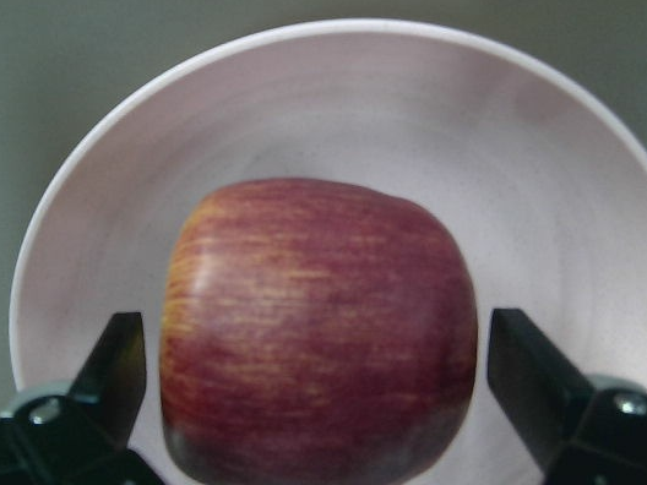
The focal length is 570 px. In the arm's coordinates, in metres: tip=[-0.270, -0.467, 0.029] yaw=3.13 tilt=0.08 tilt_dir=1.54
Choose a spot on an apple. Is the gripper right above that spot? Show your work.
Apple: pixel (319, 332)
Going straight down, the gripper lands at: (314, 327)
Gap right in the image ≈ -0.001 m
Gap up in the image ≈ 0.026 m
Image right, in the arm's axes = (cos(yaw), sin(yaw)) = (cos(3.13), sin(3.13)) = (-1.000, 0.012)
Image up, in the arm's axes = (-sin(yaw), cos(yaw)) = (-0.012, -1.000)
Move = gap right · image right + gap up · image up = -0.001 · (-1.000, 0.012) + 0.026 · (-0.012, -1.000) = (0.001, -0.026) m
Goal = tip + move = (-0.270, -0.467) + (0.001, -0.026) = (-0.269, -0.493) m
Length of the move = √(0.001² + (-0.026)²) = 0.026 m
Lined up (within 0.02 m)? 0.026 ≥ 0.02, so no
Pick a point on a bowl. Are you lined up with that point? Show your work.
Bowl: pixel (436, 116)
Going straight down, the gripper lands at: (314, 327)
Gap right in the image ≈ 0.034 m
Gap up in the image ≈ 0.055 m
Image right, in the arm's axes = (cos(yaw), sin(yaw)) = (cos(3.13), sin(3.13)) = (-1.000, 0.012)
Image up, in the arm's axes = (-sin(yaw), cos(yaw)) = (-0.012, -1.000)
Move = gap right · image right + gap up · image up = 0.034 · (-1.000, 0.012) + 0.055 · (-0.012, -1.000) = (-0.035, -0.055) m
Goal = tip + move = (-0.270, -0.467) + (-0.035, -0.055) = (-0.305, -0.522) m
Length of the move = √((-0.035)² + (-0.055)²) = 0.065 m
Lined up (within 0.02 m)? 0.065 ≥ 0.02, so no
